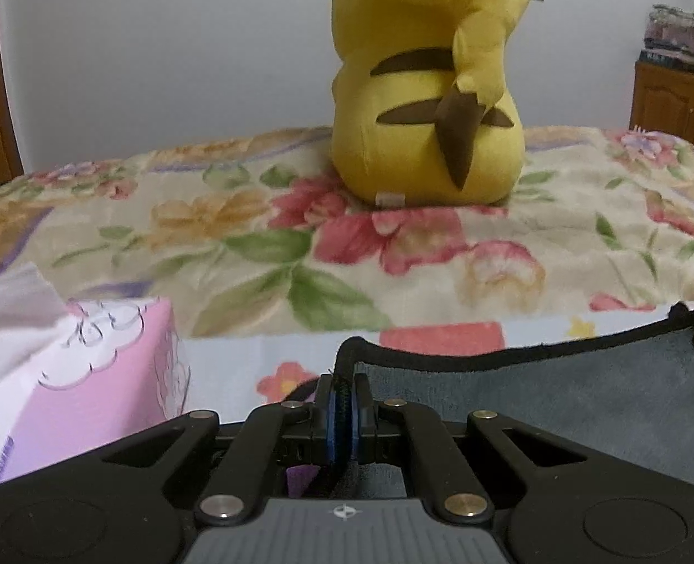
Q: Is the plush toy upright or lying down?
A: Upright
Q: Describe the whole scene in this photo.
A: A black gripper is at the bottom of the view, with its jaws around the black edge of a grey piece of fabric. A pink and white tissue box is on the left, and behind it is a cream cloth with a large floral pattern. A yellow plush toy with brown markings sits on the floral cloth in front of a plain pale wall.
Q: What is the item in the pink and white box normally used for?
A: Tissues are normally used for wiping the nose, face or hands.
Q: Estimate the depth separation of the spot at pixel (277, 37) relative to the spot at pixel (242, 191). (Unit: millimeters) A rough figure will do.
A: Roughly 667 millimeters.
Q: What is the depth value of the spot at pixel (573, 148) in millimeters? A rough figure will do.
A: Roughly 621 millimeters.
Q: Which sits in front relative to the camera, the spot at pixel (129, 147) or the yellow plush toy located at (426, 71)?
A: The yellow plush toy located at (426, 71).
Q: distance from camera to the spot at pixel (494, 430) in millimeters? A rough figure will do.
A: Roughly 83 millimeters.
